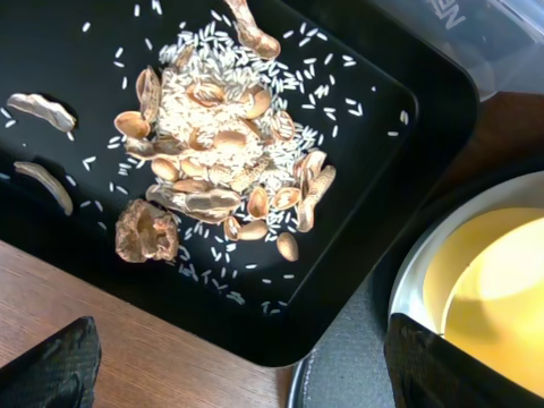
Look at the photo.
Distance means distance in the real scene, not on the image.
- Estimate the distance that separates pixel (526, 20) and pixel (212, 82).
- about 0.135 m
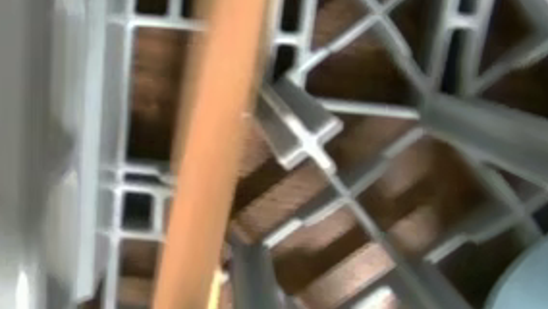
- Estimate the distance that separates pixel (479, 174) and pixel (388, 273).
- about 0.042 m
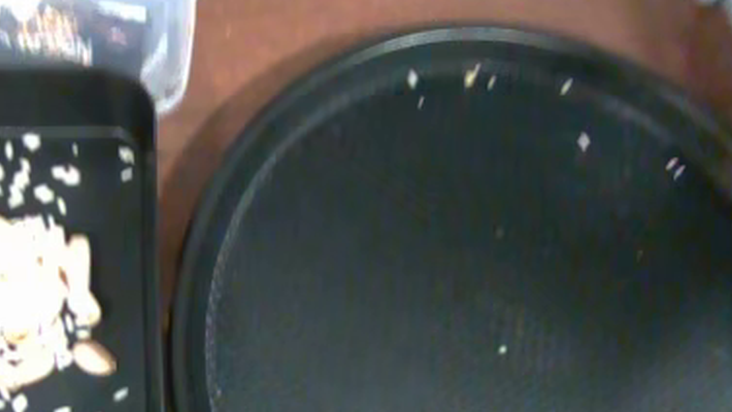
- Estimate the distance that separates pixel (709, 113) and pixel (519, 144).
- about 0.122 m
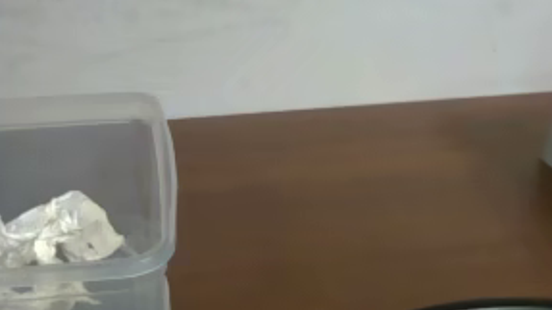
- Estimate the distance that separates pixel (343, 124) and pixel (229, 27).
- about 0.145 m
